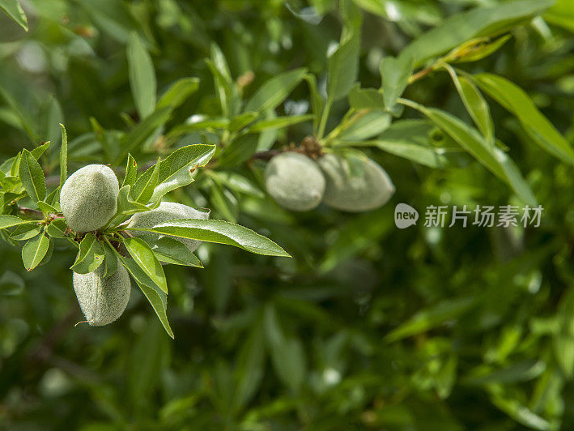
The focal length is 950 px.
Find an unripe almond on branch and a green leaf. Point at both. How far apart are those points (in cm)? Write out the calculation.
Unripe almond on branch: at (166, 216), depth ≈ 36.8 cm
Green leaf: at (221, 234), depth ≈ 35.0 cm
Gap in the image plane ≈ 2.3 cm
Depth gap = 36.8 - 35.0 = 1.8 cm
Straight-line distance = sqrt(gap in the image plane^2 + depth gap^2) = sqrt(2.3^2 + 1.8^2) = 2.9 cm
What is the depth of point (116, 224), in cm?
36.8
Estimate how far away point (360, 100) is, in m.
0.455
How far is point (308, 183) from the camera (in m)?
0.452
